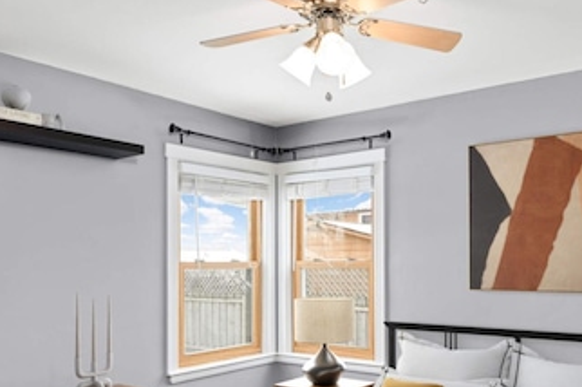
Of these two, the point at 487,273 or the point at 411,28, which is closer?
the point at 411,28

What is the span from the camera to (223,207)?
4941 millimetres

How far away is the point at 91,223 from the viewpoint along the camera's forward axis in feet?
13.2

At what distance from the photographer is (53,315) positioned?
3791 mm

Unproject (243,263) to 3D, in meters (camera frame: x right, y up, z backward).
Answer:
(-0.37, -0.57, -5.00)

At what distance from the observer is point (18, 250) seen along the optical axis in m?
3.67

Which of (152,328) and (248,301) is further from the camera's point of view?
(248,301)

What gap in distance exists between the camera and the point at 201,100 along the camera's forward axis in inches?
180

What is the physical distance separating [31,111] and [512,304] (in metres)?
3.15

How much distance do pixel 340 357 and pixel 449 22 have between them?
276cm

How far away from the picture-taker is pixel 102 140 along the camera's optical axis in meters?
3.76

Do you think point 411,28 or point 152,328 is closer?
point 411,28

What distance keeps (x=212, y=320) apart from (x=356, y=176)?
1.58 meters

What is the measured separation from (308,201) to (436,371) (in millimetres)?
2018

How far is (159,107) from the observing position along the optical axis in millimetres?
4490

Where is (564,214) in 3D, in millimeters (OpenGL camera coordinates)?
(1677, -125, -3598)

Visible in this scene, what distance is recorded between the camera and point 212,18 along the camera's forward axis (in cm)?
312

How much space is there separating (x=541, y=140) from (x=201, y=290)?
105 inches

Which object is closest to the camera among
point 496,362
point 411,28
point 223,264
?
point 411,28

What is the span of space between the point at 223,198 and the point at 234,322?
1007 mm

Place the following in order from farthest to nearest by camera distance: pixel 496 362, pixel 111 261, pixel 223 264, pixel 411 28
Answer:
pixel 223 264 → pixel 111 261 → pixel 496 362 → pixel 411 28

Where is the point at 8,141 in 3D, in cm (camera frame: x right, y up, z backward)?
(-155, 27, -368)

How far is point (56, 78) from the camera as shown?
13.0 ft
